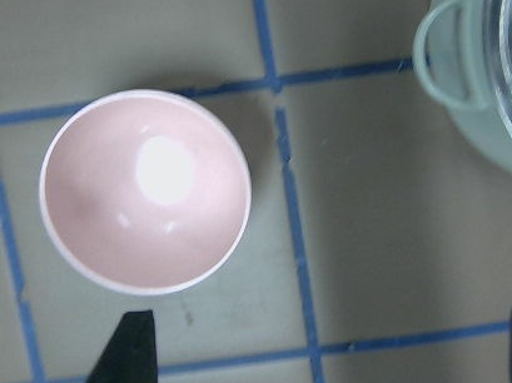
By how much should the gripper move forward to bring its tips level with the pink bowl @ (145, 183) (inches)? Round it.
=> About 12 inches.
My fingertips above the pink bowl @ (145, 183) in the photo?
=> No.
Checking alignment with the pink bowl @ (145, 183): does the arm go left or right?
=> Left.
